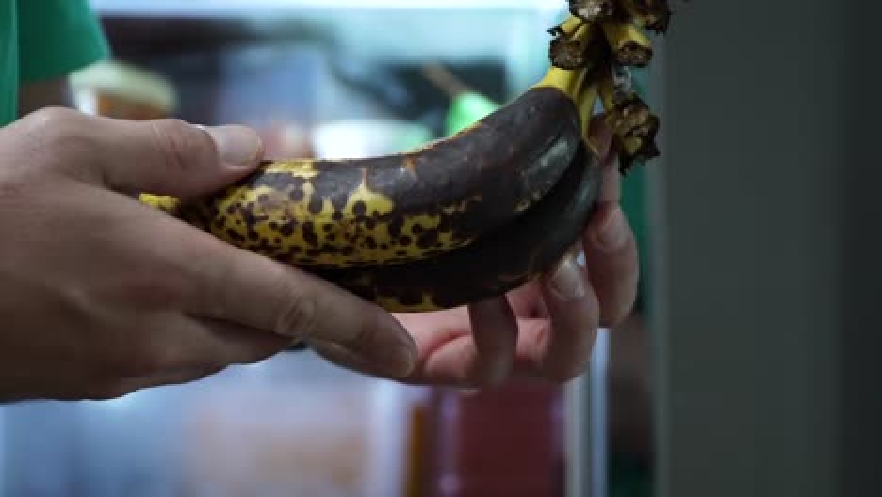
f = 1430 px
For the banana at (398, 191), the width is 4.0 cm.
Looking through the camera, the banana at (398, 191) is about 53.4 cm away.
